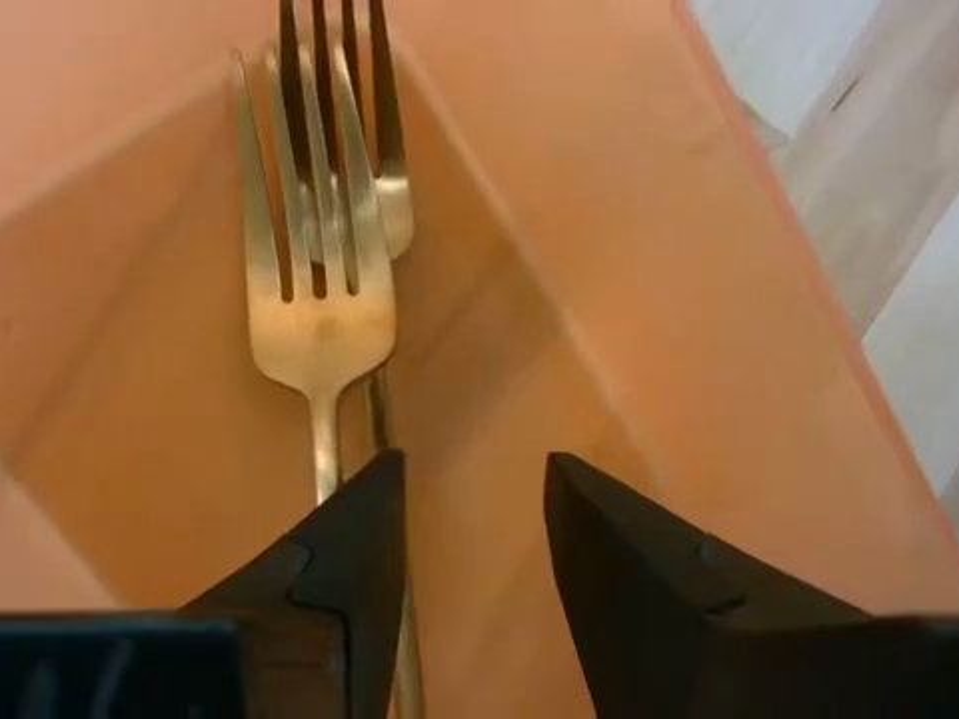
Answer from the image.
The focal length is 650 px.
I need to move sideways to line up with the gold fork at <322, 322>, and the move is three centimetres to the left.
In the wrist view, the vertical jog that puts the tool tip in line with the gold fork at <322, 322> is two centimetres up.
